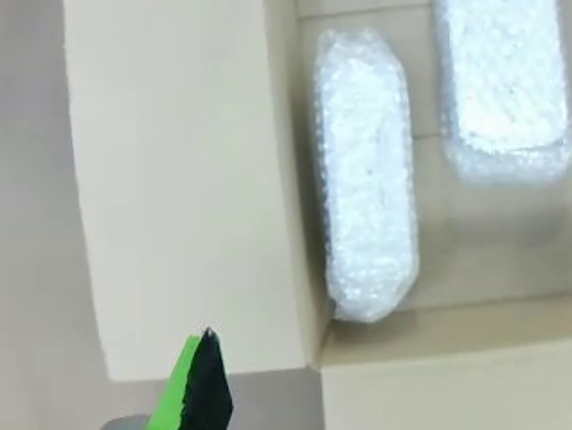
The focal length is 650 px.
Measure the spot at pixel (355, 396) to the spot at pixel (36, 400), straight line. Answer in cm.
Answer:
They're about 32.2 centimeters apart.
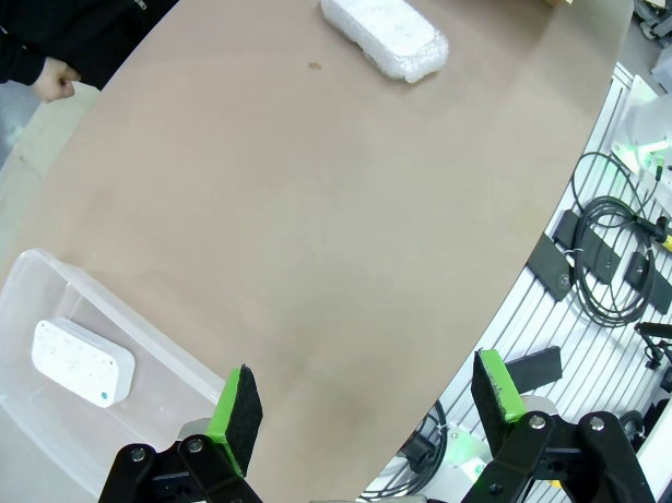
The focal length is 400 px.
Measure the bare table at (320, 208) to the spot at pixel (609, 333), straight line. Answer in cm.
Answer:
They're about 59.0 centimeters apart.
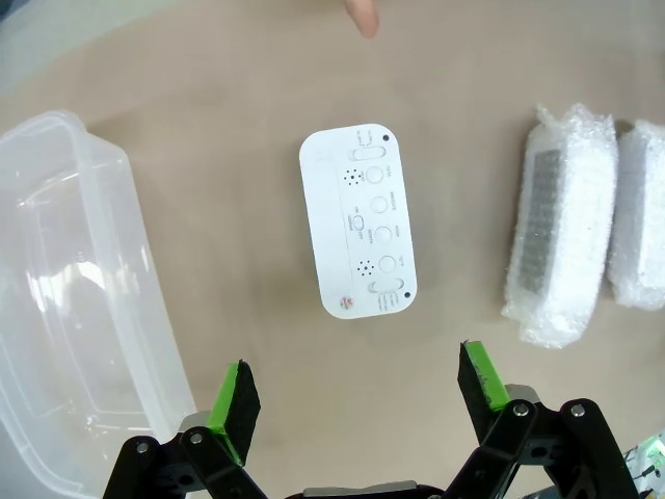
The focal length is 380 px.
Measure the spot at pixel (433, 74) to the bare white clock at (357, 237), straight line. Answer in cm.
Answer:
They're about 15.9 centimeters apart.
